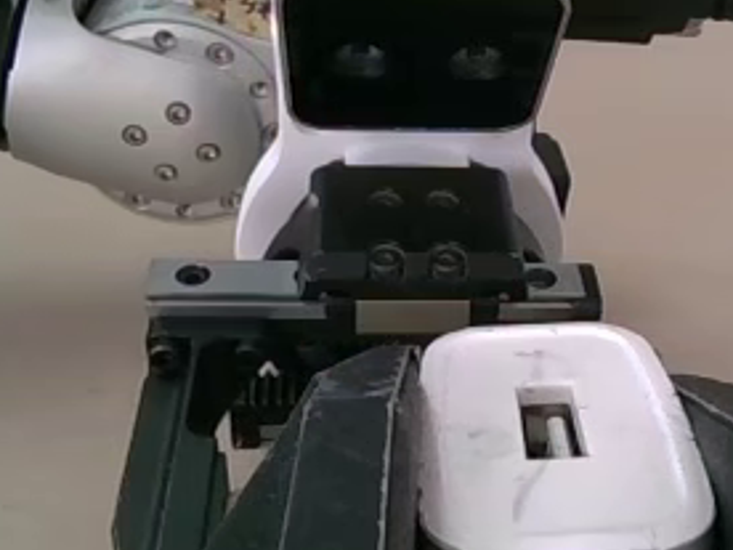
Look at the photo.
Checking the point at 415,99 against the point at 551,453, the farther from the camera turns out to be the point at 415,99.
The distance from the camera to the point at 338,216 is 18.4 centimetres.
The point at 537,3 appears at a camera distance of 15.5 centimetres.
From where the picture was taken, the point at 357,407 is about 8.1 centimetres away.
Along the camera's viewing axis, the point at 33,378 is 27.6 centimetres out.
